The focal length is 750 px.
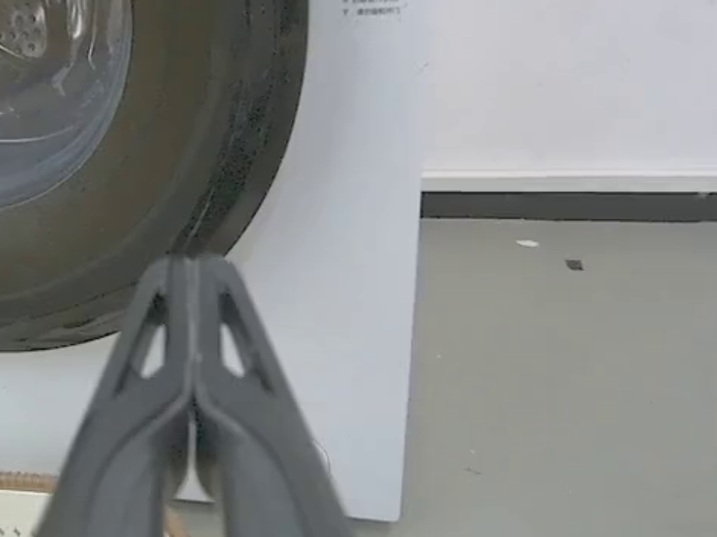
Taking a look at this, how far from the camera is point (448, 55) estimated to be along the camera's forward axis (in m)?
0.935

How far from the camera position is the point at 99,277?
462mm

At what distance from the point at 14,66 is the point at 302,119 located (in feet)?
0.672

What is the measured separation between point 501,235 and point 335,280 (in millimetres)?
592

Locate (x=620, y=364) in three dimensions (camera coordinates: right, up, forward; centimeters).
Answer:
(26.4, -9.8, 85.6)

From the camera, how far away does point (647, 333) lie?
2.943 feet

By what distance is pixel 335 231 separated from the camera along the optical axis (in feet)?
1.564

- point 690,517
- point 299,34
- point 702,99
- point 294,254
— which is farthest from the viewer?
point 702,99

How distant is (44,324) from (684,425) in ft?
1.989

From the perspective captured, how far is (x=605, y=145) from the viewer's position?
3.298 ft

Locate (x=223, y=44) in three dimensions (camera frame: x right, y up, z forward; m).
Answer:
(-0.068, 0.115, 0.373)

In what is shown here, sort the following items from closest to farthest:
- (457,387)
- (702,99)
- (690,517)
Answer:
(690,517) → (457,387) → (702,99)

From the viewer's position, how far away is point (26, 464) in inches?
24.75

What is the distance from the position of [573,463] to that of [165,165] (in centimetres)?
50.4

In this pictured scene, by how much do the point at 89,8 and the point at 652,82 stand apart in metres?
0.726

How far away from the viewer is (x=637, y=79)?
95.6 cm

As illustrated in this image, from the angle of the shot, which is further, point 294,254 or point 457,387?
point 457,387

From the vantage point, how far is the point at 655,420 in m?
0.794

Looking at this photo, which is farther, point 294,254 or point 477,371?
point 477,371

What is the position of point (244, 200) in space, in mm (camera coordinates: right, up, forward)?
(-64, 39, 421)

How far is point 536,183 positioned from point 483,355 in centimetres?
27.9

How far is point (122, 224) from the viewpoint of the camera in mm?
446

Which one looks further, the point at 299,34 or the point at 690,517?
the point at 690,517
